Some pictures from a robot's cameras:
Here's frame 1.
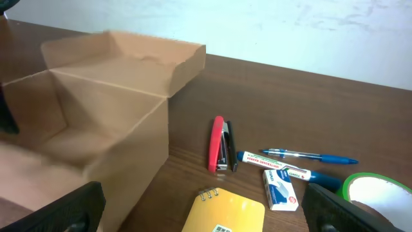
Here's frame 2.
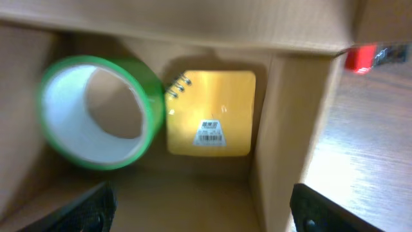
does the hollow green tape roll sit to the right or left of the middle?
Left
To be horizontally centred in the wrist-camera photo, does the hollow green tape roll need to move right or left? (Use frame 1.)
Left
